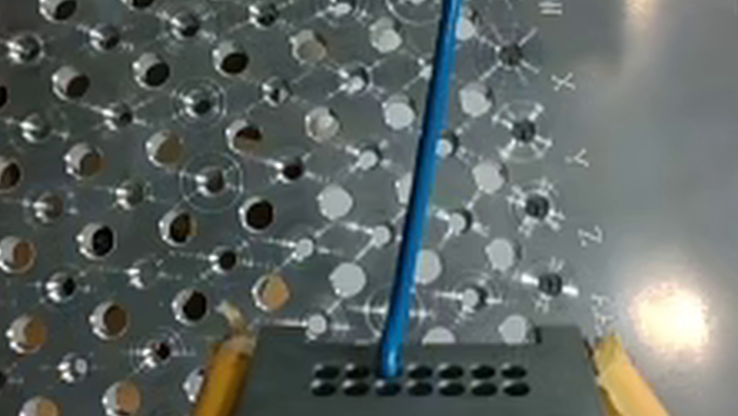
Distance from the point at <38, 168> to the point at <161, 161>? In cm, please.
3.0 centimetres
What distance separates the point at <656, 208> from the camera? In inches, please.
10.0 inches
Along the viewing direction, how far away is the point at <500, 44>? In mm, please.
257 millimetres
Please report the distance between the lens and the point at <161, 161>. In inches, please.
10.0 inches
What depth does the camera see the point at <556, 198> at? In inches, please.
10.0 inches
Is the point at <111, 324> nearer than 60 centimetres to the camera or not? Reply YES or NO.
YES
